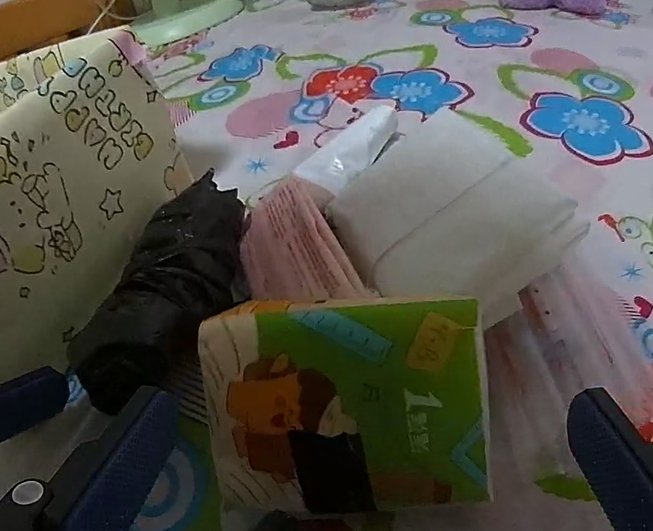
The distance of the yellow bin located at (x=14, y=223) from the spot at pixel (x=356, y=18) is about 40.4 cm.
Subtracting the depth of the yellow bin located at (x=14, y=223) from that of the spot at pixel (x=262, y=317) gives -2.4 cm.
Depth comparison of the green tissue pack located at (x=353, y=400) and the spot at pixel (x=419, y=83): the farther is the spot at pixel (x=419, y=83).
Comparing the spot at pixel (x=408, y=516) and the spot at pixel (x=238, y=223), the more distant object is the spot at pixel (x=238, y=223).
